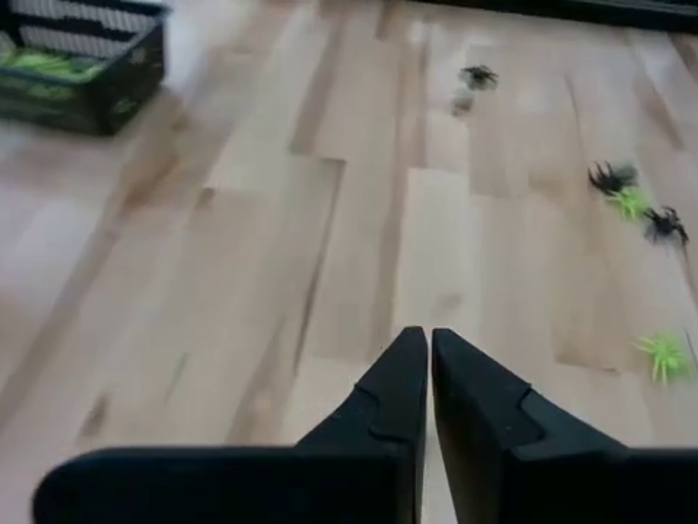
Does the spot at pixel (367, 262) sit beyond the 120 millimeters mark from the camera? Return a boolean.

true

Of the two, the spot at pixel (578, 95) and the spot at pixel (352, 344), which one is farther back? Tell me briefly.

Looks like the spot at pixel (578, 95).

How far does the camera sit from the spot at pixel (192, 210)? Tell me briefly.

Looks like 302 millimeters.

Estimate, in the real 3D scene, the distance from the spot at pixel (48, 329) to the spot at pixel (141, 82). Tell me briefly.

About 196 millimeters.

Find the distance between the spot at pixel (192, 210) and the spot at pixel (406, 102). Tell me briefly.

I'd say 191 millimeters.

